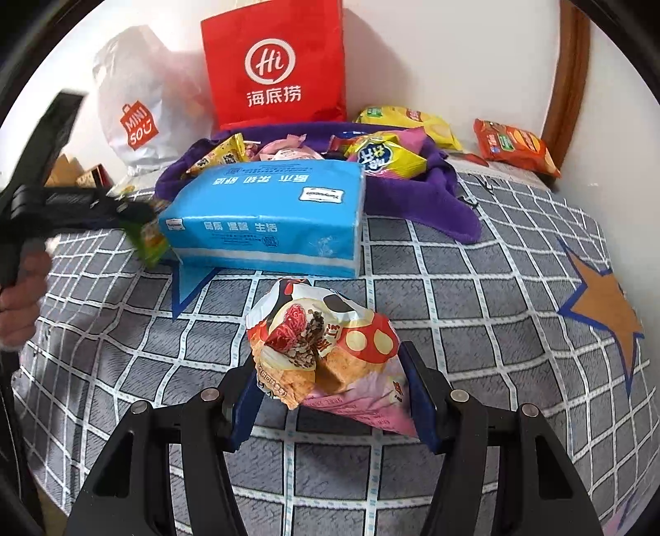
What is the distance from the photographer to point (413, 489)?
0.302 ft

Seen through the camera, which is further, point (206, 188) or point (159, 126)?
point (159, 126)

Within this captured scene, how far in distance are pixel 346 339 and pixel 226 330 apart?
0.111 metres

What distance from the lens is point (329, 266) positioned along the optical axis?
0.173m

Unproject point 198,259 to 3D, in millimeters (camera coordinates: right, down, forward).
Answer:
(-113, -17, 189)

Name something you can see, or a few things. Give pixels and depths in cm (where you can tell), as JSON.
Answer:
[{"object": "orange star", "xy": [604, 305]}, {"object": "tissue pack", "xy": [268, 218], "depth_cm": 14.8}, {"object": "red-and-pink snack packet", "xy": [326, 346], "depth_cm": 7.7}, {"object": "orange chip bag", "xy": [515, 146], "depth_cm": 33.9}]

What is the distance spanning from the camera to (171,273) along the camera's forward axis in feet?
0.639

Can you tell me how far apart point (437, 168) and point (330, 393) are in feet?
0.792

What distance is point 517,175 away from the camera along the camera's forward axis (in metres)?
0.332

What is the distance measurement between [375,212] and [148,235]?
209 mm

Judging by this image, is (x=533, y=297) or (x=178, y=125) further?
(x=178, y=125)

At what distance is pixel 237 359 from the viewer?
144 mm

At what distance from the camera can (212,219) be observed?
0.502 ft

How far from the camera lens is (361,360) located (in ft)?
0.258

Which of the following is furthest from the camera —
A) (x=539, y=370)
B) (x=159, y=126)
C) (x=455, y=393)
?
(x=159, y=126)

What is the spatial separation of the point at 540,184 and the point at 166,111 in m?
0.676

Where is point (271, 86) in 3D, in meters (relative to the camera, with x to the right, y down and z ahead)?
(-0.102, -0.311, 0.310)

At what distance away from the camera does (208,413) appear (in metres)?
0.063
